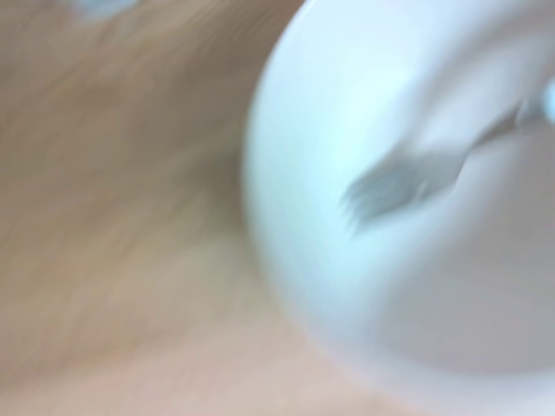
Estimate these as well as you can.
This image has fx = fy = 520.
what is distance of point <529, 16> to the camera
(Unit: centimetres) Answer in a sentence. Measured from the camera, point <529, 16> is 28.2 centimetres away.
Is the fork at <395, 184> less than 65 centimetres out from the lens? Yes
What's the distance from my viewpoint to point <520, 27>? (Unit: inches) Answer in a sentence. The camera sees point <520, 27> at a depth of 11.2 inches.
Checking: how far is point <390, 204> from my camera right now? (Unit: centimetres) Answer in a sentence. The camera is separated from point <390, 204> by 29.5 centimetres.
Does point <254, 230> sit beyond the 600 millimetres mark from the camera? No
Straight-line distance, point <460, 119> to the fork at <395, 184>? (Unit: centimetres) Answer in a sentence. Point <460, 119> and the fork at <395, 184> are 5.2 centimetres apart.
